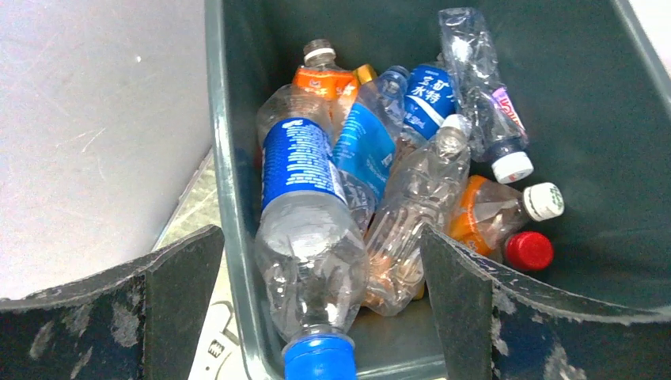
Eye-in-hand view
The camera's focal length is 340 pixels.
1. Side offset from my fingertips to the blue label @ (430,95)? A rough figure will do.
I'd say 104 millimetres to the right.
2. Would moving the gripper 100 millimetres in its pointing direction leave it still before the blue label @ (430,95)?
Yes.
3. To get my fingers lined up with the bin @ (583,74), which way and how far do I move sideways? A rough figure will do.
Should be 192 millimetres to the right.
